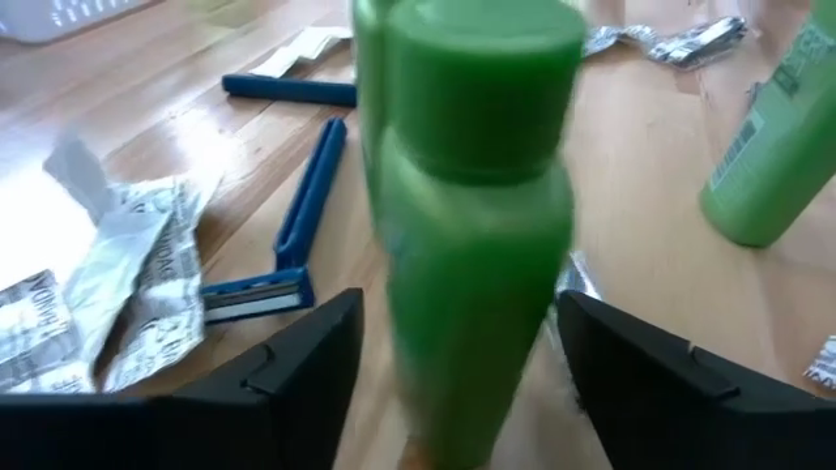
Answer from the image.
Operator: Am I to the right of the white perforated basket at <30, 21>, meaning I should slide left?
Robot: yes
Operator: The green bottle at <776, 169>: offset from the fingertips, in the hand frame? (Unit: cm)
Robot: right: 10.7 centimeters, up: 3.0 centimeters, forward: 4.1 centimeters
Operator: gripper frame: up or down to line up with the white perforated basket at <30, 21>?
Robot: up
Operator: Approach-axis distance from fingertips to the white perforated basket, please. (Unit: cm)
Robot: 20.6 centimeters
